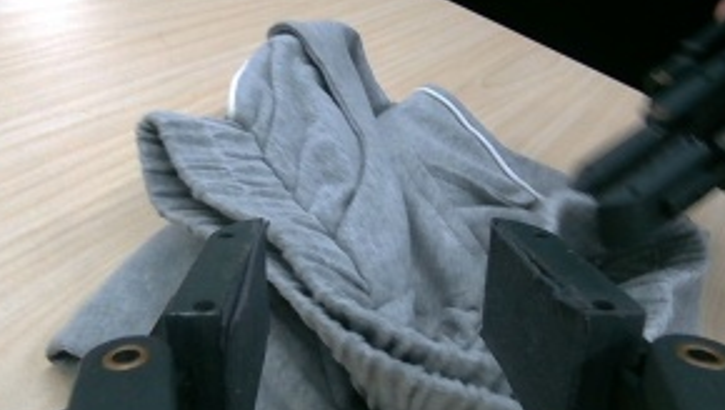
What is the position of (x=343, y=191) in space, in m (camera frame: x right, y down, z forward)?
(-0.008, -0.005, 0.212)

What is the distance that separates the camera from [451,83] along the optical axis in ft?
1.274

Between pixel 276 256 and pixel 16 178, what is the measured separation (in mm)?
130

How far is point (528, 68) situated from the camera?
44.4cm

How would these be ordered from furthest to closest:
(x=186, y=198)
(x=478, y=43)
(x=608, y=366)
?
(x=478, y=43)
(x=186, y=198)
(x=608, y=366)

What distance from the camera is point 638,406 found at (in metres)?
0.063

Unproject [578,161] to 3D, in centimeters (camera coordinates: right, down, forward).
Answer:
(13.6, -2.7, 35.1)

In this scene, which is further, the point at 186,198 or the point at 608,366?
the point at 186,198

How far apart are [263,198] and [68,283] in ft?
0.258

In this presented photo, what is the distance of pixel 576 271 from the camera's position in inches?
3.12

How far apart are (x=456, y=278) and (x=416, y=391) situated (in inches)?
2.76

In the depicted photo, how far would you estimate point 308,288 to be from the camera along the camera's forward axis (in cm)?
16.4

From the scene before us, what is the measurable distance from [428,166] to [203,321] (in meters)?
0.198

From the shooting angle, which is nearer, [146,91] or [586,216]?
[586,216]

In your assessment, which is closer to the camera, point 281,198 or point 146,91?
point 281,198

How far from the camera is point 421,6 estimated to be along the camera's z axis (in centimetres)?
49.4

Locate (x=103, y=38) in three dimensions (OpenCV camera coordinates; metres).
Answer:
(-0.157, -0.101, 0.323)

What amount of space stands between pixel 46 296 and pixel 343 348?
113 millimetres

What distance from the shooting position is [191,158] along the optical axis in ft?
0.610

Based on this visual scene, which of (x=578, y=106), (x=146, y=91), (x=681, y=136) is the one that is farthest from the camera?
(x=578, y=106)

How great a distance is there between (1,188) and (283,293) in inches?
5.55

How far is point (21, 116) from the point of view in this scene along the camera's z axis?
25.2 centimetres

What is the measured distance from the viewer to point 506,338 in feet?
0.287
